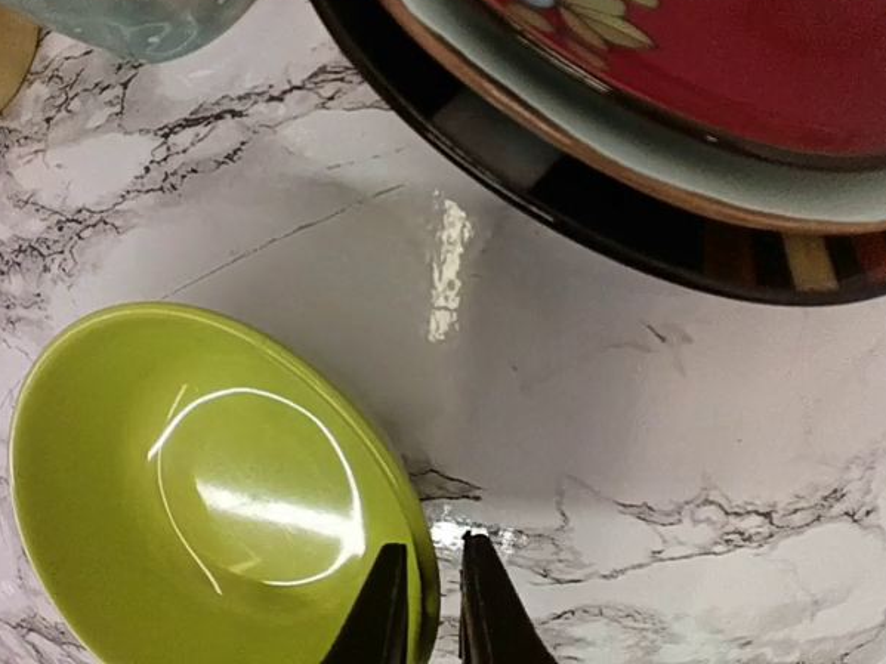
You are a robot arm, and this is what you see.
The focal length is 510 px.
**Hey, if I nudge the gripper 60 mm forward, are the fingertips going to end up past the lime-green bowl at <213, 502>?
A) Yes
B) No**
A

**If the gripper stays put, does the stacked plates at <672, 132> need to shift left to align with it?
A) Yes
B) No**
A

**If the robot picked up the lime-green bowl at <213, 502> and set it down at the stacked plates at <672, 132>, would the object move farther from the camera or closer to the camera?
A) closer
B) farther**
A

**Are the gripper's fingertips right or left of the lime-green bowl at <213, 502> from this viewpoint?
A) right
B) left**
A

